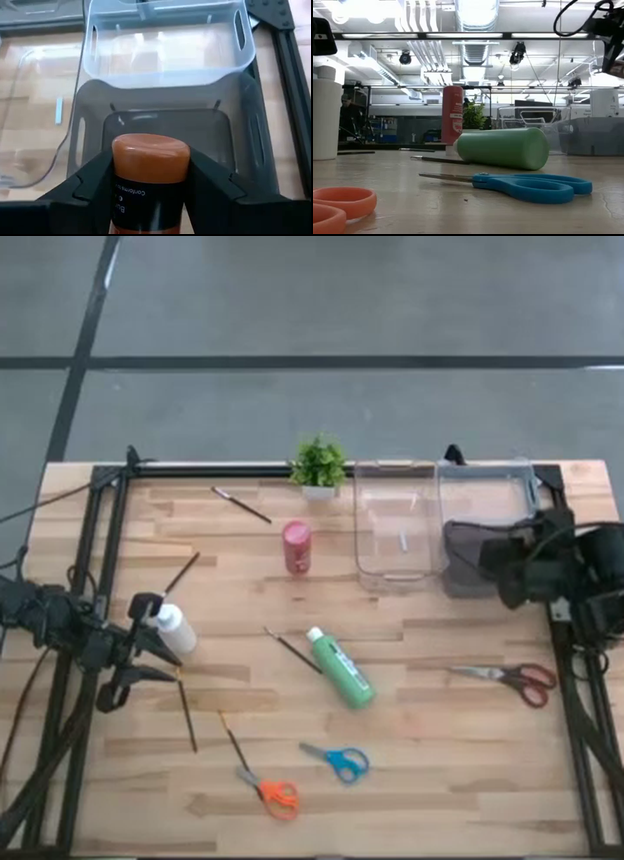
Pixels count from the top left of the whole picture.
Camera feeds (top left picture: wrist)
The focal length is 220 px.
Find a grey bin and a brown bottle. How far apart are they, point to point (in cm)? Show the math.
Grey bin: pixel (161, 128), depth ≈ 30.9 cm
Brown bottle: pixel (150, 178), depth ≈ 8.3 cm
Gap in the image plane ≈ 3.8 cm
Depth gap = 30.9 - 8.3 = 22.6 cm
Straight-line distance = sqrt(gap in the image plane^2 + depth gap^2) = sqrt(3.8^2 + 22.6^2) = 22.9 cm
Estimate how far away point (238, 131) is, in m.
0.28
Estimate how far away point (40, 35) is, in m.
0.41
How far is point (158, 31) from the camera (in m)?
0.36
